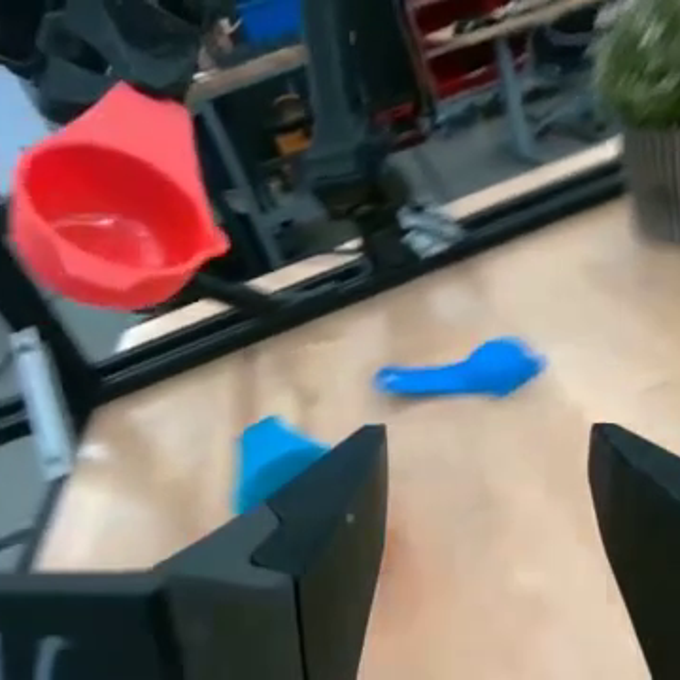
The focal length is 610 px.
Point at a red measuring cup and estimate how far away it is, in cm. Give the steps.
Position in the image: (116, 235)
Endpoints: (63, 128), (178, 287)
Apparent span = √((178 − 63)² + (287 − 128)²) = 196 px
Actual span ≈ 6.4 cm
Depth = focal length × actual span / apparent span = 610 × 6.4 / 196 = 19.9 cm
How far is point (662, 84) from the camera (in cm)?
48.1
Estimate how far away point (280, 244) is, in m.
2.947
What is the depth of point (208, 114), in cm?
245.5
